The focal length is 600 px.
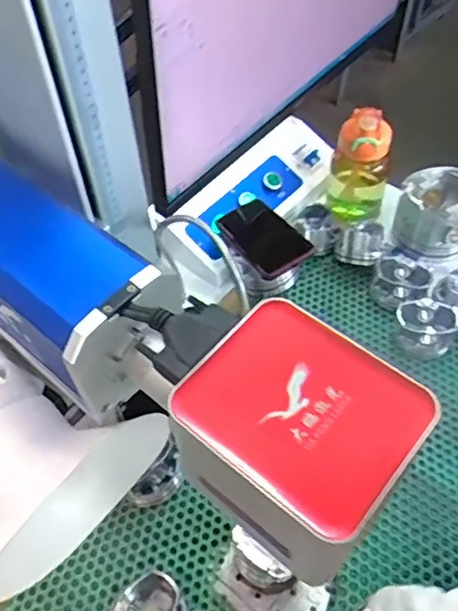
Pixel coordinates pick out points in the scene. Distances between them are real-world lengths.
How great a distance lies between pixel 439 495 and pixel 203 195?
69.5 centimetres

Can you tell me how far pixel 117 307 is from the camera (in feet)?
1.258

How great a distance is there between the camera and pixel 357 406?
1.048 ft

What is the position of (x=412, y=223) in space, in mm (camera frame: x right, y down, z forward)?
(273, -121, 884)

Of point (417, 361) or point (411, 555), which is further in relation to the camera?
point (417, 361)

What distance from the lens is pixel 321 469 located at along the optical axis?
0.300 meters

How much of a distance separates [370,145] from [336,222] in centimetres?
12.6

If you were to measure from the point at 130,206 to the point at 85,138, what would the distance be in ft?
0.342

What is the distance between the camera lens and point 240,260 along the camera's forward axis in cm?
80.6

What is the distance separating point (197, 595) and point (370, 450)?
386 millimetres

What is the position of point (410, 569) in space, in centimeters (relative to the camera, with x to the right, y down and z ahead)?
(18.5, 27.0, 61.7)

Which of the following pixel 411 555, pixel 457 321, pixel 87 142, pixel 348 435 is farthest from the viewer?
pixel 457 321

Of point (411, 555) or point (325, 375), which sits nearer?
point (325, 375)

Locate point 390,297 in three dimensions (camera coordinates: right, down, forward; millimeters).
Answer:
(221, -11, 814)

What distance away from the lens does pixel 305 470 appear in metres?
0.299

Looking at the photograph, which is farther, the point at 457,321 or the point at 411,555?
the point at 457,321

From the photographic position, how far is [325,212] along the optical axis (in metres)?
0.904

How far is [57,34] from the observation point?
0.412m

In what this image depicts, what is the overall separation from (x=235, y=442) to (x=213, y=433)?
1.2 cm

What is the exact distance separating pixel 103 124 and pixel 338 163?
1.666ft

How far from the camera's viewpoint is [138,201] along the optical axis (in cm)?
58.4

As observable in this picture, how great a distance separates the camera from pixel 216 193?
3.536ft

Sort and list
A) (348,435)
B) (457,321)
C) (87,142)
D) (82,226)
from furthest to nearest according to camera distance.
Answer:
(457,321)
(87,142)
(82,226)
(348,435)
